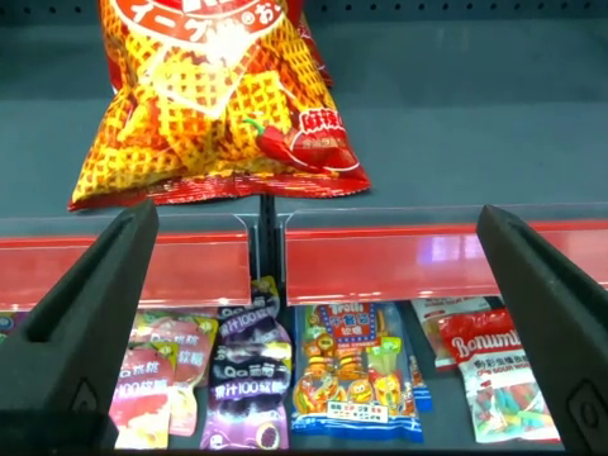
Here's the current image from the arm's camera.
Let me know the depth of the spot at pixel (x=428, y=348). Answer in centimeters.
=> 56.1 cm
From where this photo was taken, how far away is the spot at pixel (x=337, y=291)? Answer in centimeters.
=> 20.6 cm
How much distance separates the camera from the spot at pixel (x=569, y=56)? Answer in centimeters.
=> 35.5 cm
